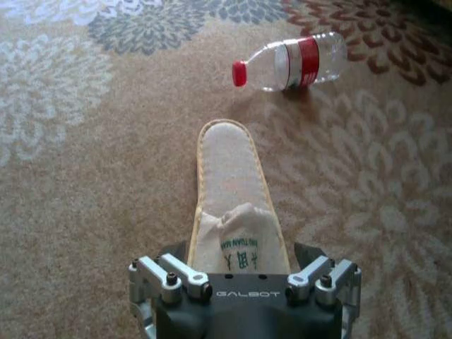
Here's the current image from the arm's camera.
- How far would I have to move to get from the red cap located at (239,67) to the bottle located at (292,63) in a straight line, in inches? Use a full sentence.
- Taking depth into account, the red cap located at (239,67) and the bottle located at (292,63) are 3.5 inches apart.
- Checking: how far is the bottle from my camera right now, in inches? Use a full sentence.
- The bottle sits 15.1 inches from the camera.
- What's the end-to-end length of the bottle, in inches? Use a full sentence.
- Measured end to end, the bottle is approximately 8.2 inches.
